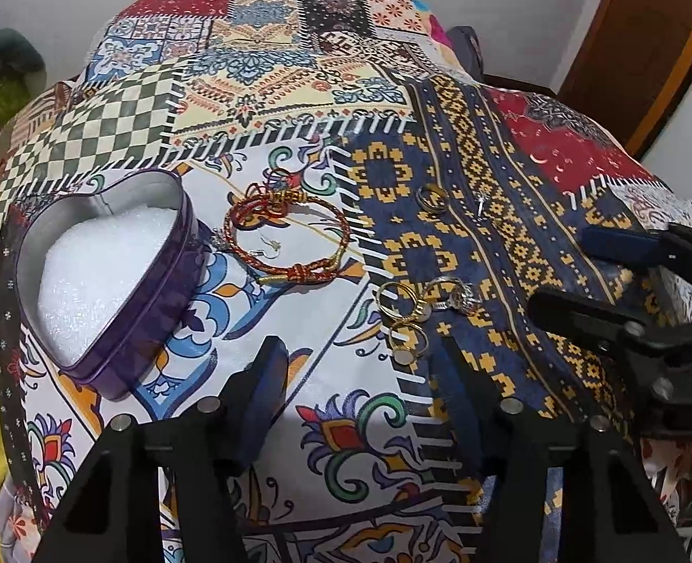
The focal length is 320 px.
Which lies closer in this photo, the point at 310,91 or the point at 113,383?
the point at 113,383

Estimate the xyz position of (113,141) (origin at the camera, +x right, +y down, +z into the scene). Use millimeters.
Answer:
(-170, -97, 166)

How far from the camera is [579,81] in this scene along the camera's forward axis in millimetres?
1245

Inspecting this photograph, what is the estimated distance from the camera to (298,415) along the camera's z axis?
4.32 inches

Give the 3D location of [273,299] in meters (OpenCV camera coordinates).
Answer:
(-0.032, 0.008, 0.135)

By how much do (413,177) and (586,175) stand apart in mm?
131

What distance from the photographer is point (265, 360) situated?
0.328 ft

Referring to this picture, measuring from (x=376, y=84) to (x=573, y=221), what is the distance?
6.72 inches

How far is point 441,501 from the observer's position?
0.302 ft

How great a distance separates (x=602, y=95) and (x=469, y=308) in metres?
2.043

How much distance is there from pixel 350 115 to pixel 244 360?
0.156m

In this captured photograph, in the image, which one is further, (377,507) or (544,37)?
(544,37)

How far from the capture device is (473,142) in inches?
8.11

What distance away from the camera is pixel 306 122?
0.180m

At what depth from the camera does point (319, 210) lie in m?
0.168

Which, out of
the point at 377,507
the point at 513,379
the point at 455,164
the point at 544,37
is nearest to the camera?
the point at 377,507

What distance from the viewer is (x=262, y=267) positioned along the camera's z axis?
5.55 inches

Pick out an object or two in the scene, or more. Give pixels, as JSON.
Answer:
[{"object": "red bracelet", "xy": [286, 241]}]
